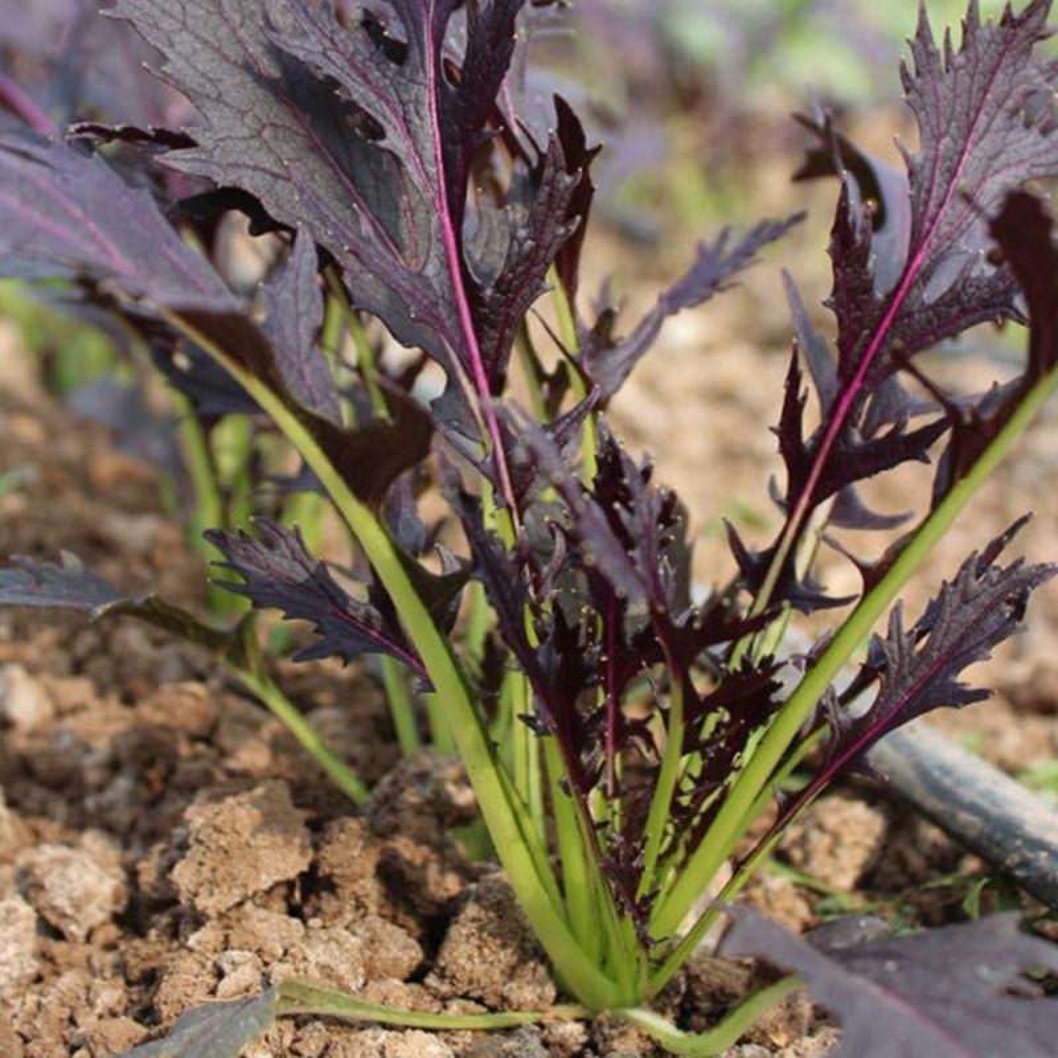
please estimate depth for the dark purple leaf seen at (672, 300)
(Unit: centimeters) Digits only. 42.8
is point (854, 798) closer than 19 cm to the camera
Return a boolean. false
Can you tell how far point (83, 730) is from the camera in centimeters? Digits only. 47.7
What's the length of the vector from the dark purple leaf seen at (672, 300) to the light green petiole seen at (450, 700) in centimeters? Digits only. 10.0
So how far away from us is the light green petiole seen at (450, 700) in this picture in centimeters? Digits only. 37.4
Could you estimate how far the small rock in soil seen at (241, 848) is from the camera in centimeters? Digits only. 40.6
